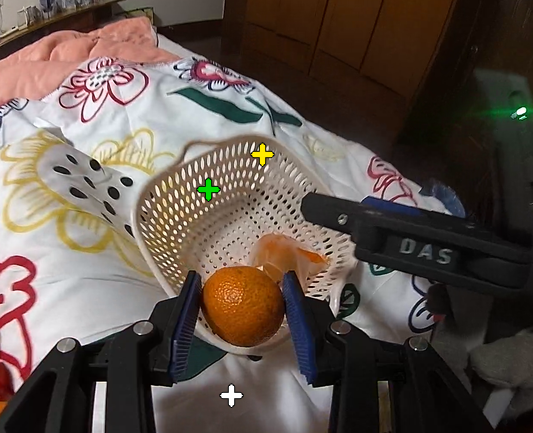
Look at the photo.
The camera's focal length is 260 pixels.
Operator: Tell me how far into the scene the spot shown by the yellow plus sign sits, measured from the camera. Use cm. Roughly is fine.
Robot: 26 centimetres
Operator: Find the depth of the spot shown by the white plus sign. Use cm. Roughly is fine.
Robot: 12 centimetres
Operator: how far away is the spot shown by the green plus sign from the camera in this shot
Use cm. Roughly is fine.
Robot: 26 centimetres
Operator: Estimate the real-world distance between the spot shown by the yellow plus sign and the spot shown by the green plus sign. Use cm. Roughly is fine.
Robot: 6 centimetres
